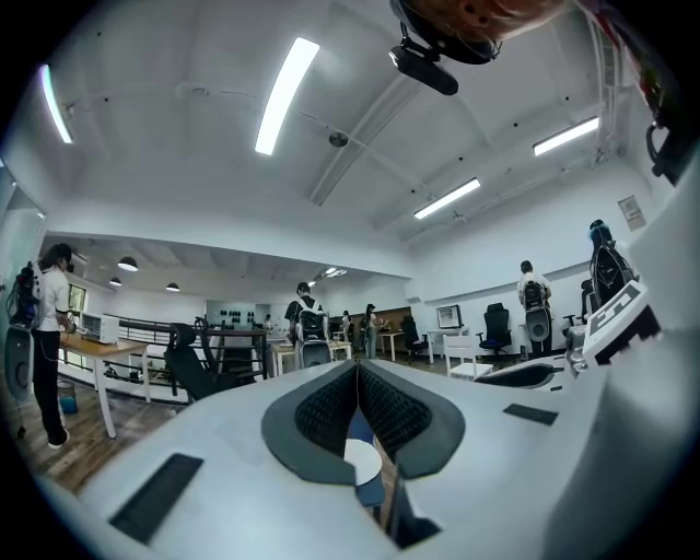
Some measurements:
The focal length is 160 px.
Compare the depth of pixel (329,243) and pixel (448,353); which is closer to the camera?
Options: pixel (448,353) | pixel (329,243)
pixel (448,353)
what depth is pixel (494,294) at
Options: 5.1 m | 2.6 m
2.6 m
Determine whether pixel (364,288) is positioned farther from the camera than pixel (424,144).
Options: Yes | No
Yes
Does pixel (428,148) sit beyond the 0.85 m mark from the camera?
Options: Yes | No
Yes
